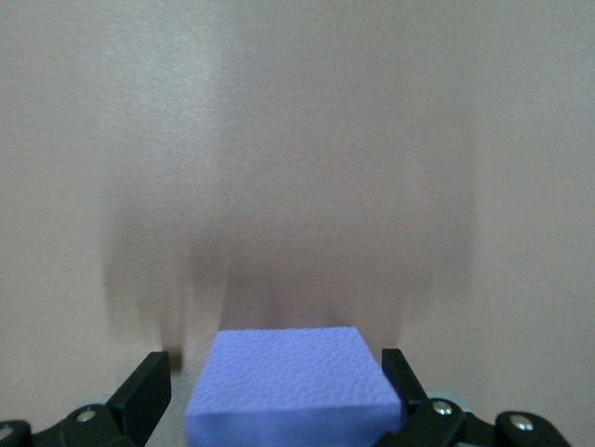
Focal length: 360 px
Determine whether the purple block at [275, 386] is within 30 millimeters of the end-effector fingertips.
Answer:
No
